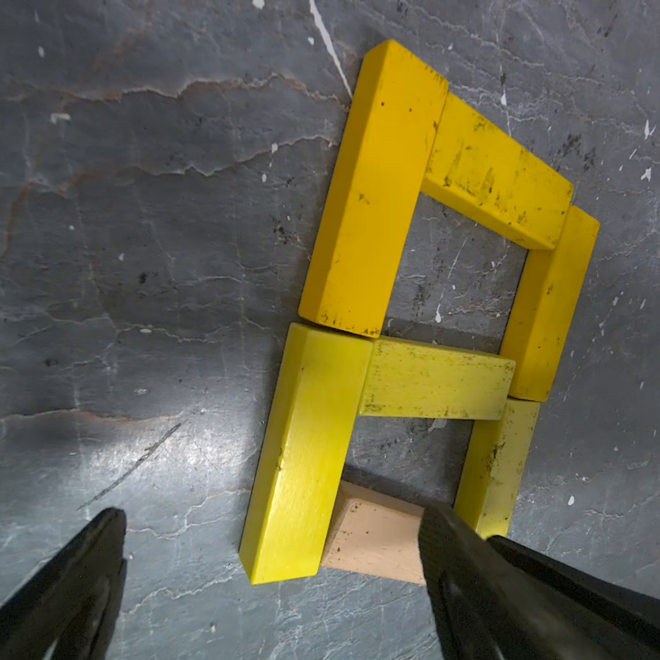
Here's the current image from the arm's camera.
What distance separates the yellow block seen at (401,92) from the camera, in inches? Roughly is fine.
I'd say 5in.
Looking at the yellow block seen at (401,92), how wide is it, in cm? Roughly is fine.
About 3cm across.
